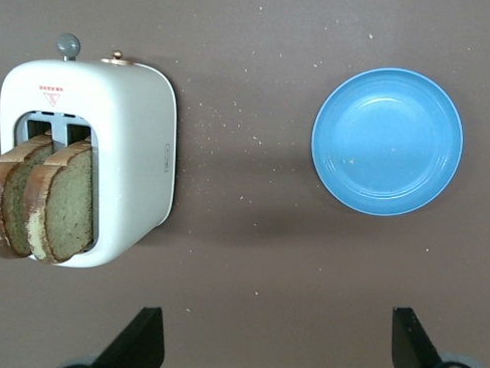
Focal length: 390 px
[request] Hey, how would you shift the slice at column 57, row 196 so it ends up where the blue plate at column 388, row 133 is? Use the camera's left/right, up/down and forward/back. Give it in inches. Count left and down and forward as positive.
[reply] [-13.3, -2.9, 7.1]
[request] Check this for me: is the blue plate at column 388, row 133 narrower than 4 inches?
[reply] No.
